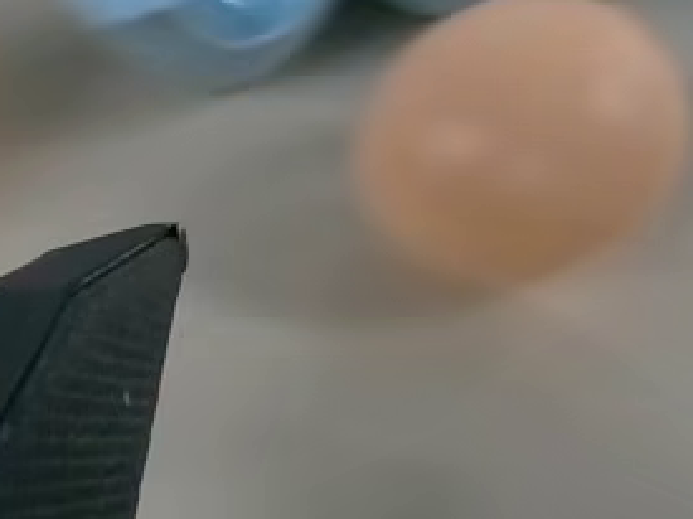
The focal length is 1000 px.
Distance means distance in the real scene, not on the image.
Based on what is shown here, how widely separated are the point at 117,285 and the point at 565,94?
0.07 metres

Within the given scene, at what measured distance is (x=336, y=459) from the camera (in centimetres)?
12.4

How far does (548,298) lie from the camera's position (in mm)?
145

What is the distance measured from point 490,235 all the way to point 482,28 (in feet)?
0.09

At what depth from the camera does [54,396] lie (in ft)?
0.24

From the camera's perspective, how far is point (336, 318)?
0.14m

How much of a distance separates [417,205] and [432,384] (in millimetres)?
24

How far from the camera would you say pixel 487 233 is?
0.434ft

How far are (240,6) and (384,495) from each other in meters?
0.09

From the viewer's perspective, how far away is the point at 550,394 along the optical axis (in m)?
0.13

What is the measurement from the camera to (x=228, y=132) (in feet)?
0.56

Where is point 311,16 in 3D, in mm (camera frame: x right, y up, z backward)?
(-6, 41, -165)

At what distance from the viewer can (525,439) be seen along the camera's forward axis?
0.422ft

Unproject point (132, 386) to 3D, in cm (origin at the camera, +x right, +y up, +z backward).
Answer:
(-1.8, -1.1, -8.9)

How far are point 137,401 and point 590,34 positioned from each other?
76 mm

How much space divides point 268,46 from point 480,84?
0.152ft

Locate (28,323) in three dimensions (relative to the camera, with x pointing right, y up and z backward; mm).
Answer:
(-23, -5, -75)

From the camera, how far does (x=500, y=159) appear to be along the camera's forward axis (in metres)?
0.13
